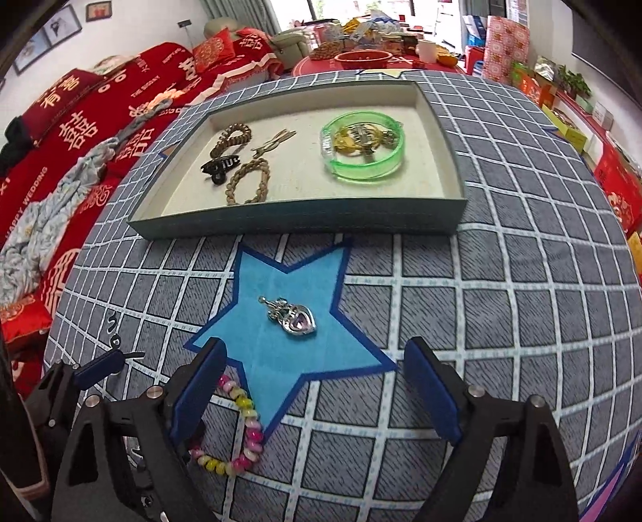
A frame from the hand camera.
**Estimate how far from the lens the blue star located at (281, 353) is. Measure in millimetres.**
138 mm

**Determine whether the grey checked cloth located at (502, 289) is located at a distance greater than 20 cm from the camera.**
No

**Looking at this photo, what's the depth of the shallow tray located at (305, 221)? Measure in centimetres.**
15.9 cm

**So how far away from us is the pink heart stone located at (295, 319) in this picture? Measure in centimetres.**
14.1 cm

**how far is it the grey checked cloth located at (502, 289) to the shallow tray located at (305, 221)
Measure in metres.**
0.136 m

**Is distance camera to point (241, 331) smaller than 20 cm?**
Yes

